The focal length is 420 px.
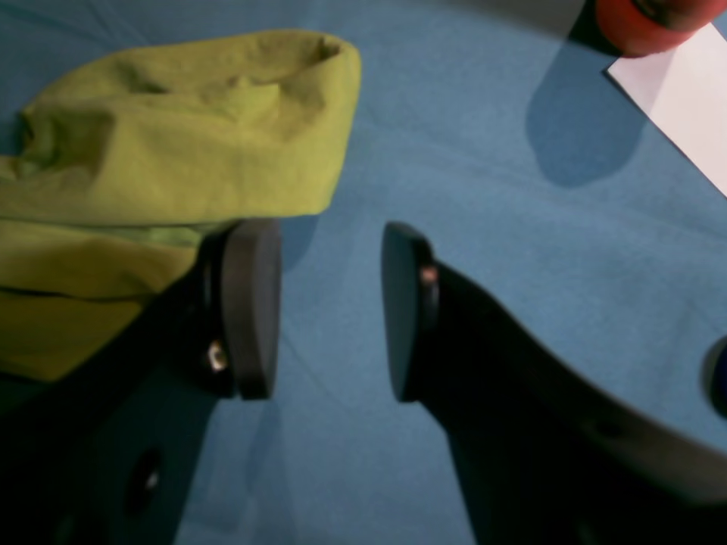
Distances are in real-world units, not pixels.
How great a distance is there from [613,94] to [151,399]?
322mm

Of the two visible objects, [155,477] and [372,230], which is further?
[372,230]

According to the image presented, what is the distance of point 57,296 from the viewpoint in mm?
200

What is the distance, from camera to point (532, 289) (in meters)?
0.26

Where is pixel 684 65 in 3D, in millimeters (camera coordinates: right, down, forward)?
(210, -137, 290)

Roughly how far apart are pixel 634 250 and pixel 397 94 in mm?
178

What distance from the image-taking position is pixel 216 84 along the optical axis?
0.685ft

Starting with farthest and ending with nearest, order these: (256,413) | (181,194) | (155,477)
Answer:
(256,413)
(181,194)
(155,477)

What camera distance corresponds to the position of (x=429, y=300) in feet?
0.28

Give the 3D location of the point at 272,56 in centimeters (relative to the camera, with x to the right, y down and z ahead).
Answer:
(-5.0, -11.7, 22.0)

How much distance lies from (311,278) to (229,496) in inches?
5.25

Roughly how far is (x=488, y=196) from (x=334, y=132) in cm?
11.5

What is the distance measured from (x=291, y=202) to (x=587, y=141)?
7.89 inches

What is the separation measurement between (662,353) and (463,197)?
155mm

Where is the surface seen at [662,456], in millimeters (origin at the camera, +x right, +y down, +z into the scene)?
(34, 21, 51)

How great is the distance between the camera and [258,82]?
0.20 m

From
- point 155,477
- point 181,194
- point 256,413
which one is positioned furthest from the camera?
point 256,413

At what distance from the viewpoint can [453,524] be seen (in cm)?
24.6

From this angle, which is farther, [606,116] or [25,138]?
[606,116]

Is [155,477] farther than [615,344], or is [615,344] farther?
[615,344]

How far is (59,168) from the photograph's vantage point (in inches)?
7.77

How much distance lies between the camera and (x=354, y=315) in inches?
9.83

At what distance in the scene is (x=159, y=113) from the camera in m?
0.18
